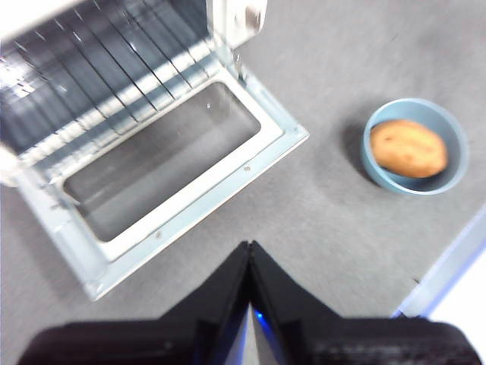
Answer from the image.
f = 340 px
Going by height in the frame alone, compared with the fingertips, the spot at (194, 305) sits lower.
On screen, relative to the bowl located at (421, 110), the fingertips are lower.
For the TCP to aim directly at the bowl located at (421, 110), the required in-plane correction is 21.2 cm to the right and 0.5 cm up.
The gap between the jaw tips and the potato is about 34.2 cm.
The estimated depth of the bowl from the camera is 42.8 cm.
